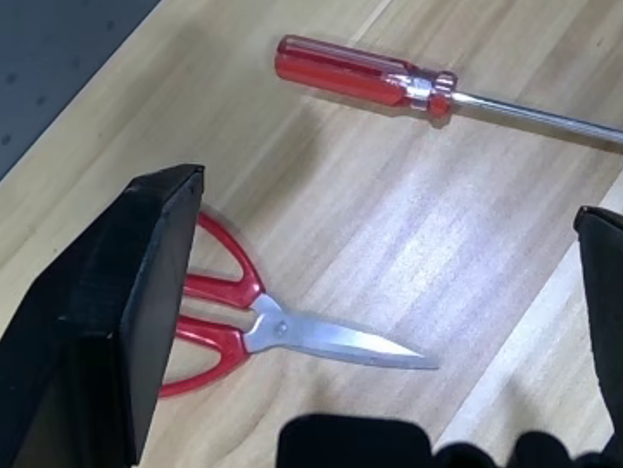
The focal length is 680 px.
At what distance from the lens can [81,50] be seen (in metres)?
0.314

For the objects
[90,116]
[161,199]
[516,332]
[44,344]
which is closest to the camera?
[44,344]

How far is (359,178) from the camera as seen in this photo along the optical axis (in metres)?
0.318

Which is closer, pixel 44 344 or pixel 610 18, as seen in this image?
pixel 44 344

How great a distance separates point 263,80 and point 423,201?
0.105 metres

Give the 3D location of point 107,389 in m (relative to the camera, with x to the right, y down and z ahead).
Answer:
(-0.025, 0.019, 0.087)

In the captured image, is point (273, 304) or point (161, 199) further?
point (273, 304)

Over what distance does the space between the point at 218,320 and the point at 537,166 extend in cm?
15.9

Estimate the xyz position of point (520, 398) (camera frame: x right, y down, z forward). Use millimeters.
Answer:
(84, 66, 275)

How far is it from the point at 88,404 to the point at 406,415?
0.217 meters

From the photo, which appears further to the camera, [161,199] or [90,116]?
[90,116]

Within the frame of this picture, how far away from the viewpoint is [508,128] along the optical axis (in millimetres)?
304

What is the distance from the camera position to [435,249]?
0.300 m

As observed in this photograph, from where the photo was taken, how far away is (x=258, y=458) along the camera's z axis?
0.299 meters

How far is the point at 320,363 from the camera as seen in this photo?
30.1cm

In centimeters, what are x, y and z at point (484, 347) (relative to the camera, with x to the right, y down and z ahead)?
(7.1, 4.7, 28.4)

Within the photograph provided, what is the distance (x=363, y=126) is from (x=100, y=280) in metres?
0.245

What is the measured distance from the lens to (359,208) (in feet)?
1.032

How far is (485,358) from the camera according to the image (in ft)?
0.928

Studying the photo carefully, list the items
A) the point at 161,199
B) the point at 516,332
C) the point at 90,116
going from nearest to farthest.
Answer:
the point at 161,199 < the point at 516,332 < the point at 90,116

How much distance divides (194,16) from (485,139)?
0.170m

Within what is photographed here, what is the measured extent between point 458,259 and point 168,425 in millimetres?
147

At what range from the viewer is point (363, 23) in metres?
0.337
